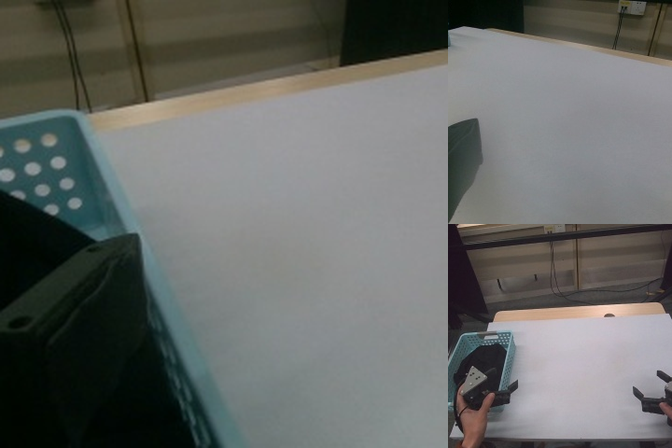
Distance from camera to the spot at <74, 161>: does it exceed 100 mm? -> yes
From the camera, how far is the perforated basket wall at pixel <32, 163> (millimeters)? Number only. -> 275
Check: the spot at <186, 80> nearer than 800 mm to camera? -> no
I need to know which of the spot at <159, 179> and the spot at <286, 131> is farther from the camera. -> spot at <286, 131>
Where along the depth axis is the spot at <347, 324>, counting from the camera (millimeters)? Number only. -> 227
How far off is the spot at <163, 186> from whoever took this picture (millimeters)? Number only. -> 349
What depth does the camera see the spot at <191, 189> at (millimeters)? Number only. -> 343
